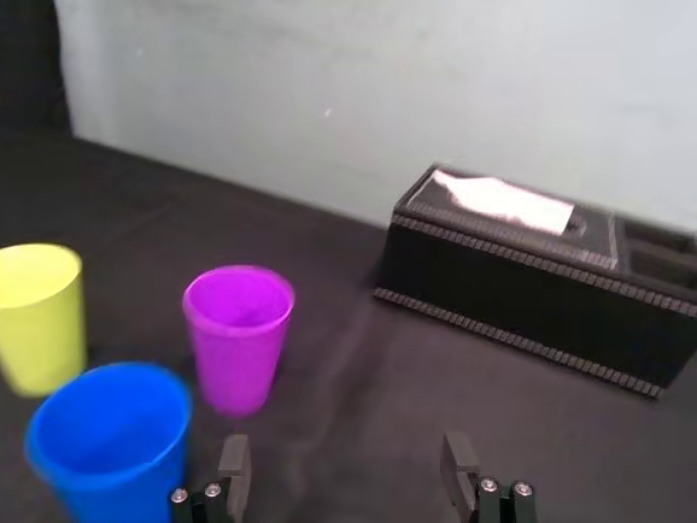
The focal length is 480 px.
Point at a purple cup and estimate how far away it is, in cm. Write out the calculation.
Location: (236, 306)
Edge pixels: (210, 402), (248, 265)
Apparent size = sqrt((248 - 210)^2 + (402 - 265)^2) = 142 px
Physical size ≈ 9.3 cm
Depth = focal length * physical size / apparent size = 480 * 9.3 / 142 = 31.4 cm
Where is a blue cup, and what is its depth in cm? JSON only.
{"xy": [106, 439], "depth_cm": 24.4}
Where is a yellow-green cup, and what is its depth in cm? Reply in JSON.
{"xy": [23, 282], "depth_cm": 30.7}
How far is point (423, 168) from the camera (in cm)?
78.3
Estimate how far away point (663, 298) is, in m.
0.329
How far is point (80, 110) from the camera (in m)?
1.034
